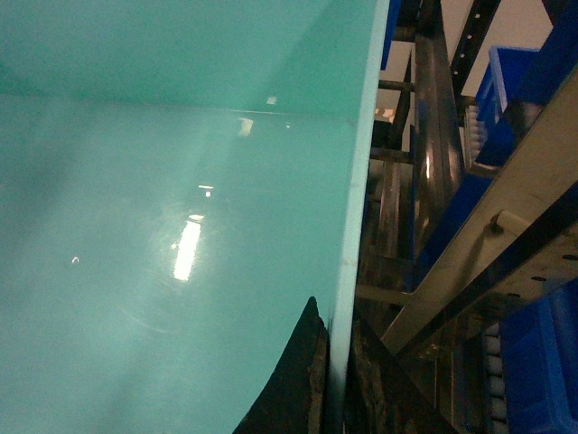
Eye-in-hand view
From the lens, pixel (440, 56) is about 71.7 centimetres away.
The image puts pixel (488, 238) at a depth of 26.2 centimetres.
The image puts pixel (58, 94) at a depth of 23.8 centimetres.
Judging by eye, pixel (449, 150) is 44.8 centimetres from the camera.
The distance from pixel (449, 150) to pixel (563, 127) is 29.6 centimetres.
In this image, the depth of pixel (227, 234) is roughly 19.5 centimetres.
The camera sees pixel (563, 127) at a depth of 16.3 centimetres.
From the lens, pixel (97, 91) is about 22.9 centimetres away.
